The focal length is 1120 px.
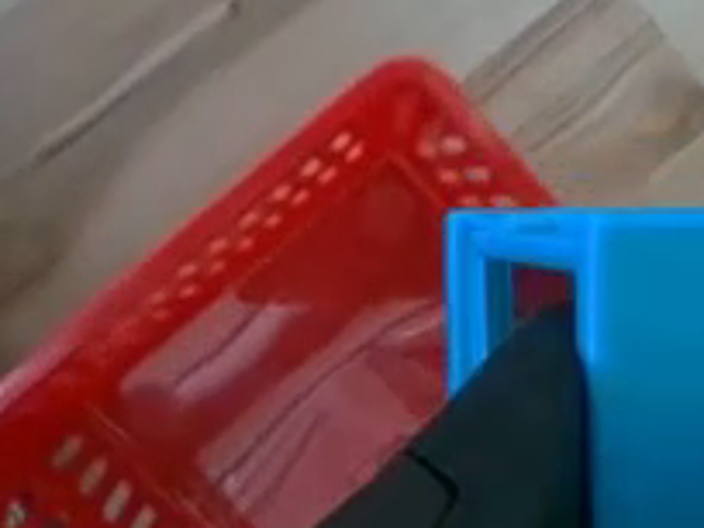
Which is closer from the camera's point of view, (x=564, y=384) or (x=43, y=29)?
(x=564, y=384)

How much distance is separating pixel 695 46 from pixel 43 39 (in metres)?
0.14

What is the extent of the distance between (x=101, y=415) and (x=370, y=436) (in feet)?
0.18

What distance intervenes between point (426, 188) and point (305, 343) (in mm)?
43

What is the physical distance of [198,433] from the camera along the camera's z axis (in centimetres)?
25.2

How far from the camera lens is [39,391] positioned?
8.00 inches

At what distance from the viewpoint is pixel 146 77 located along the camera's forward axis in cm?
23.9

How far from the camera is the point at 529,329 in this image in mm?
97

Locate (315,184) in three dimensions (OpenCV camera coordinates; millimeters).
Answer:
(-6, -16, 227)

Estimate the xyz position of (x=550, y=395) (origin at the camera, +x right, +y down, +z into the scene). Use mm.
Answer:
(15, 10, 83)

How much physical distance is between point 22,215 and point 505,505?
0.19 m

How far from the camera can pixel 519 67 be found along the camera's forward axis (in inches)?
9.49

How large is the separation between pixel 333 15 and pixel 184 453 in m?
0.10

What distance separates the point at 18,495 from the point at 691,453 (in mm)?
159

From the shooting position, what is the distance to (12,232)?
24.4 cm

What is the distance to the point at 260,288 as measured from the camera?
248 mm

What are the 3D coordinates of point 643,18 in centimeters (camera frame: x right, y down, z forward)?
(6.5, -5.4, 24.0)

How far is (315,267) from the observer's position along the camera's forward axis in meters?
0.25

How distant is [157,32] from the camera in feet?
0.78

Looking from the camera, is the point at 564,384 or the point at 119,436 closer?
the point at 564,384
